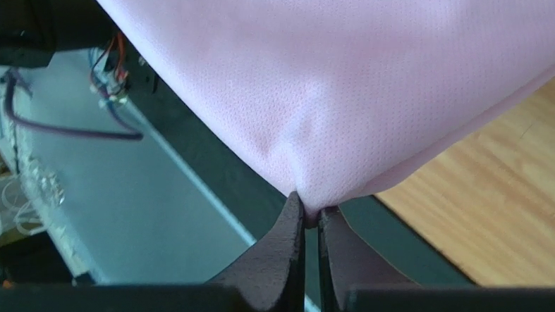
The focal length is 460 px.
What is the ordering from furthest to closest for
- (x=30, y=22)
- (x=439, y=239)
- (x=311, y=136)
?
(x=30, y=22) → (x=439, y=239) → (x=311, y=136)

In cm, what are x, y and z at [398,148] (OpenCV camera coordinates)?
(3.8, -0.2, 13.8)

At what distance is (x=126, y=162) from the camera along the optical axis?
1.807 feet

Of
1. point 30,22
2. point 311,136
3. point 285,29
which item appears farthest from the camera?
point 30,22

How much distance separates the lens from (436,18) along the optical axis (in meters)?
0.15

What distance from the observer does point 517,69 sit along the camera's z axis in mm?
142

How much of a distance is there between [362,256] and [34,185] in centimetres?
89.0

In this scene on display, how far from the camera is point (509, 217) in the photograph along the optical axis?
0.732ft

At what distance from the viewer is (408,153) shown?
0.14 metres

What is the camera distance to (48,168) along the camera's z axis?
0.81 m

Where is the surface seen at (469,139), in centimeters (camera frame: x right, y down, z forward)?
(10.0, -0.9, 22.7)

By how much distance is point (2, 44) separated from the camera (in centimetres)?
37.8

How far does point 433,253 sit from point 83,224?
616mm

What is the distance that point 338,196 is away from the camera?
5.23 inches

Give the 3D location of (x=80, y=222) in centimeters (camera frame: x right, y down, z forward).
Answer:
(-30.3, 10.2, 74.0)

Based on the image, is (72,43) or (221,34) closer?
(221,34)

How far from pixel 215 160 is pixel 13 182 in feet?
2.10

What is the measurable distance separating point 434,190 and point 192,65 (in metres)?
0.15

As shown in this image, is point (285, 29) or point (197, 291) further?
point (285, 29)

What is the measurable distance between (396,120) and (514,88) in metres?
0.04

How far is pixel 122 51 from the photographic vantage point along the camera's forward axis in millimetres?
471

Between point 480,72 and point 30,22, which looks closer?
point 480,72
